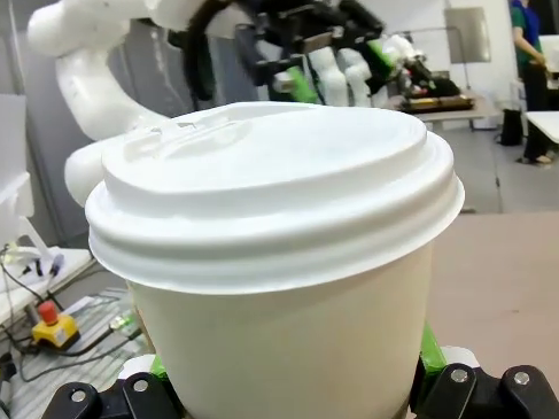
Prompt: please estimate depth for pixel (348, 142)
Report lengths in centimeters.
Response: Looks like 8.2cm.

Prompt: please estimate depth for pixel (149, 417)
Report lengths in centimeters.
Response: Looks like 9.1cm.

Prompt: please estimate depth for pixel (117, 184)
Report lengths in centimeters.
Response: Looks like 7.9cm.

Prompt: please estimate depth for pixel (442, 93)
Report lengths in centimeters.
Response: Looks like 216.4cm.

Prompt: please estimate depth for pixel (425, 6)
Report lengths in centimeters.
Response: Looks like 533.2cm.

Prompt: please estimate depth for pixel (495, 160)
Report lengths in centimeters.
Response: Looks like 397.2cm.

